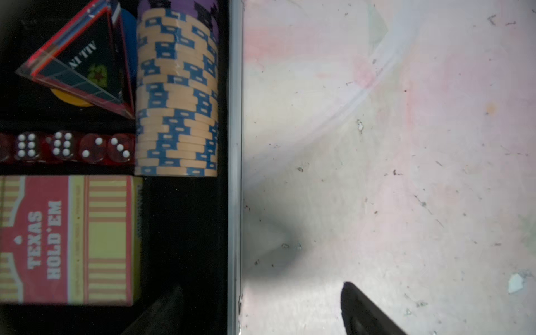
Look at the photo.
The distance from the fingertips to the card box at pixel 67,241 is 3.9 in.
